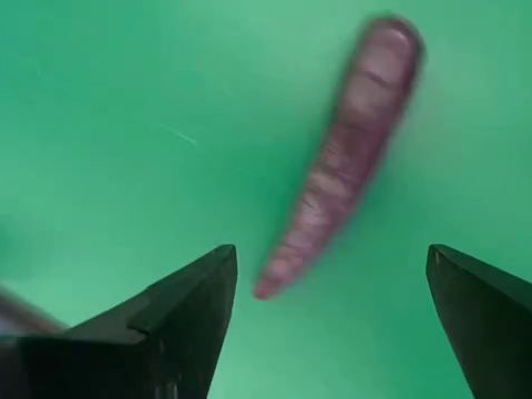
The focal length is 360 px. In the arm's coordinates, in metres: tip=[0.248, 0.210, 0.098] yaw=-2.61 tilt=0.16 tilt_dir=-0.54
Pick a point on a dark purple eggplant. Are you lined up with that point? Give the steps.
Dark purple eggplant: at (348, 155)
Going straight down, the gripper lands at: (334, 201)
Gap right in the picture ≈ 0.007 m
Gap up in the picture ≈ 0.024 m
Picture right, in the arm's axes = (cos(yaw), sin(yaw)) = (cos(-2.61), sin(-2.61)) = (-0.862, -0.507)
Picture up, in the arm's axes = (-sin(yaw), cos(yaw)) = (0.507, -0.862)
Move = gap right * picture right + gap up * picture up = 0.007 * (-0.862, -0.507) + 0.024 * (0.507, -0.862) = (0.006, -0.024) m
Goal = tip + move = (0.248, 0.210) + (0.006, -0.024) = (0.254, 0.186) m
Length of the move = sqrt(0.006^2 + (-0.024)^2) = 0.025 m
Lined up (within 0.02 m)? 0.025 >= 0.02, so no
